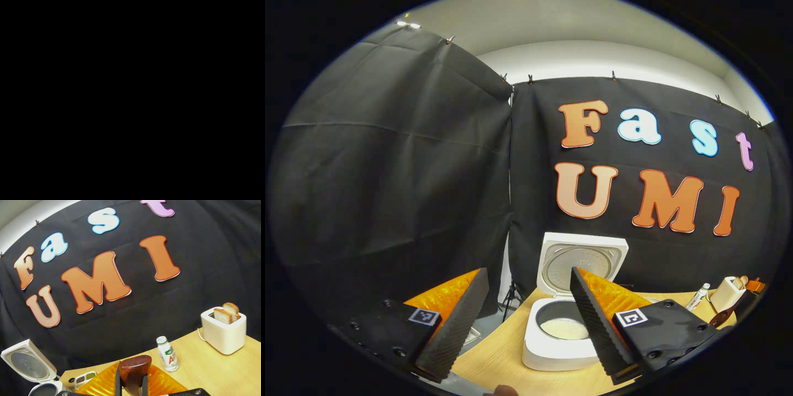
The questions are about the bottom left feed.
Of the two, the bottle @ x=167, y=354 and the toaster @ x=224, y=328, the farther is the bottle.
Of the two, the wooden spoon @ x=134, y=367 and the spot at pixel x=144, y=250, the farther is the spot at pixel x=144, y=250.
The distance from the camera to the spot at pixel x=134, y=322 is 70.5 cm.
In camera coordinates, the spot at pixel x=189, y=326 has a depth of 69.9 cm.
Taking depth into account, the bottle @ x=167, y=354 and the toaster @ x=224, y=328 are 22.9 cm apart.
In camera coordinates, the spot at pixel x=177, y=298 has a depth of 67.5 cm.
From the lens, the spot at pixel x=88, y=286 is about 67.5 cm away.
